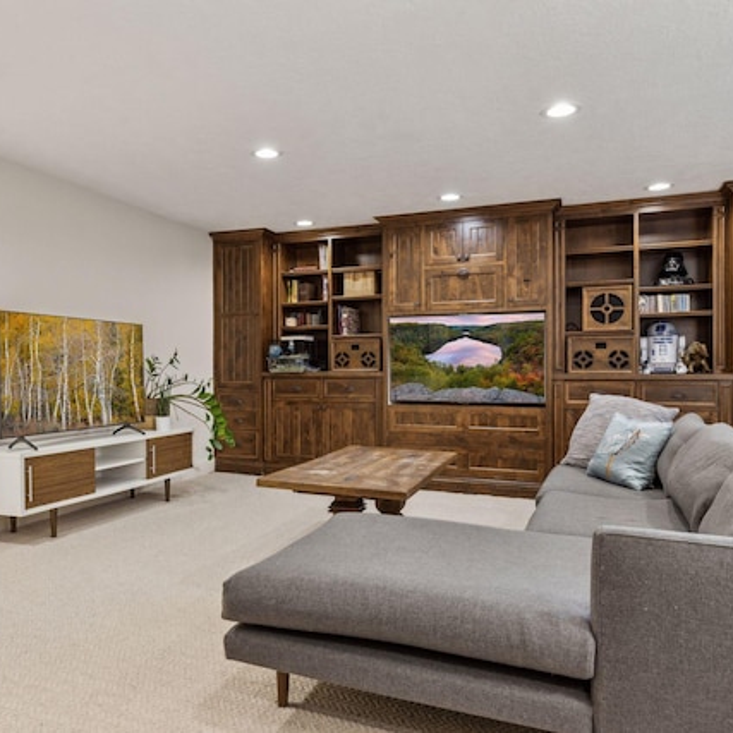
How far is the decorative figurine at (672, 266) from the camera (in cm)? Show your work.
Edge pixels: (655, 282), (693, 282)
Real size ~ 30.4 cm
Apparent size = 693 - 655 = 38 px
Focal length ~ 610 px
Depth = focal length * real size / apparent size = 610 * 30.4 / 38 = 488.0 cm
